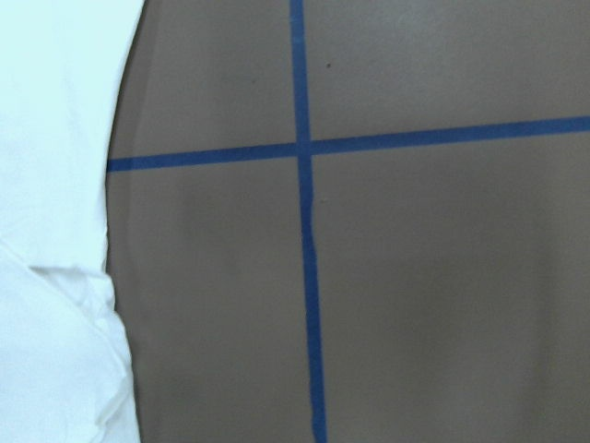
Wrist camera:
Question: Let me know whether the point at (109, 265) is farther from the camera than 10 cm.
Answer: yes

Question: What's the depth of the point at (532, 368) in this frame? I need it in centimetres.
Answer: 26.7

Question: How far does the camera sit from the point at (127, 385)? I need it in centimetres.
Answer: 30.3

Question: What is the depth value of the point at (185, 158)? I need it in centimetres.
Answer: 31.1

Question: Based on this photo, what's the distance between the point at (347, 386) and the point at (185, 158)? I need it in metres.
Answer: 0.195

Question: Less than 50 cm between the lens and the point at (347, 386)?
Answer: yes

